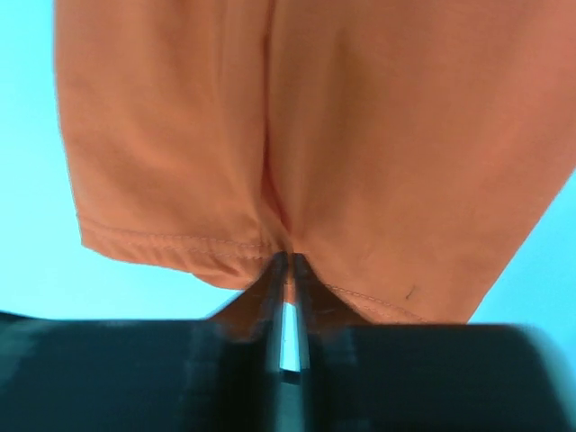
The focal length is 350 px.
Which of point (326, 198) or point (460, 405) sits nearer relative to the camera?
point (460, 405)

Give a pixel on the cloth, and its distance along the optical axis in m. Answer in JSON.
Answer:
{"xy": [297, 162], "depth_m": 0.135}

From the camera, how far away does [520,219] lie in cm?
14.0

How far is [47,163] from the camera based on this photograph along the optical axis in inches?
6.63

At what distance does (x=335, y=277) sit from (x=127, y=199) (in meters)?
0.099

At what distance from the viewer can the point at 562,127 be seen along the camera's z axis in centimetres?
12.2

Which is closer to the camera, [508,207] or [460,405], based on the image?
[460,405]

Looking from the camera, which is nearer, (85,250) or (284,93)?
(284,93)

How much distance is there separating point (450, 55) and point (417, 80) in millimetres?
13

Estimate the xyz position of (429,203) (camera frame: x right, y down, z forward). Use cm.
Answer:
(5.7, -0.5, 14.3)

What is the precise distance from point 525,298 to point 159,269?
0.642 feet

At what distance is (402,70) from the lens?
119 mm

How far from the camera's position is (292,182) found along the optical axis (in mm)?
139

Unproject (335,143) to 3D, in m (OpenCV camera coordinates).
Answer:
(0.017, -0.028, 0.134)

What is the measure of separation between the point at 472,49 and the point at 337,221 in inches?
3.12

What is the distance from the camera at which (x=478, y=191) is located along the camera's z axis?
0.137m

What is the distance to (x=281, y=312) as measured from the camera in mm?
83

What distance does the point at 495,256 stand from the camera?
150mm
